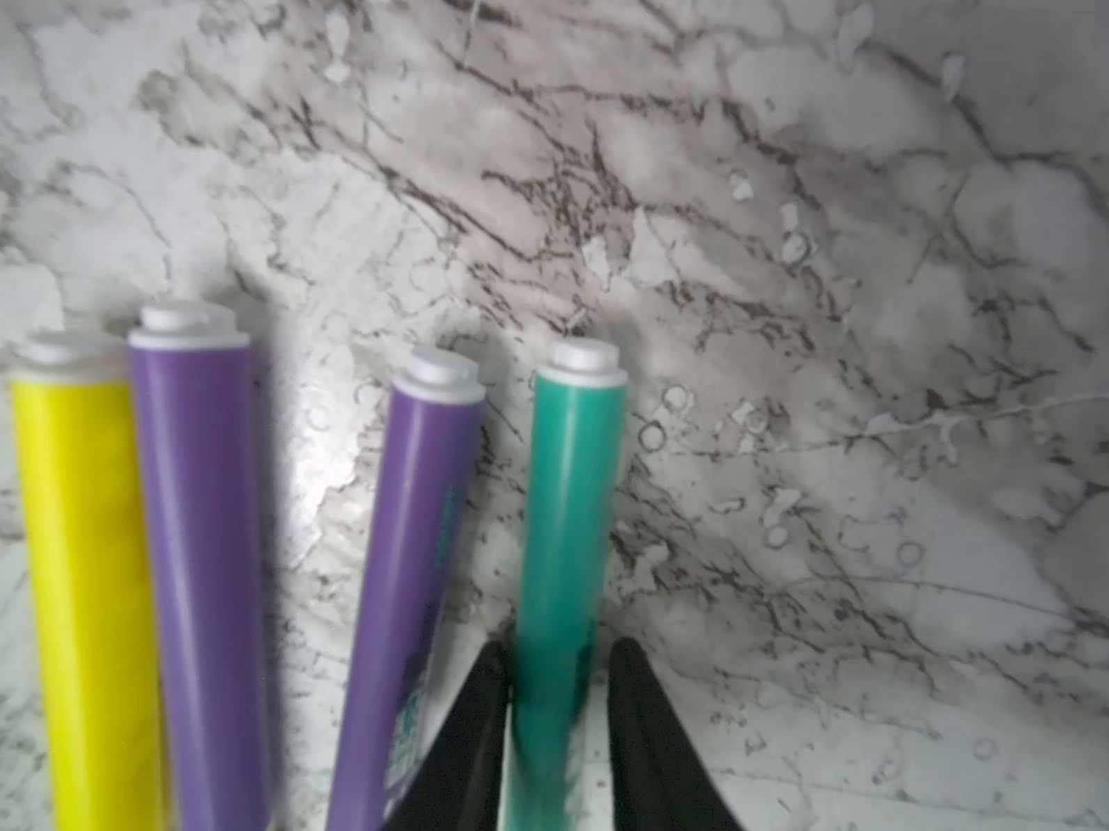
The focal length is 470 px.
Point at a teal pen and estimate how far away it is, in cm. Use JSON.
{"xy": [571, 506], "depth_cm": 7.7}
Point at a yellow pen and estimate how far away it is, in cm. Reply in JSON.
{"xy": [85, 580], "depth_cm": 7.7}
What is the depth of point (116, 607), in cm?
8.1
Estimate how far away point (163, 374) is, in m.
0.071
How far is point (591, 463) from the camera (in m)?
0.076
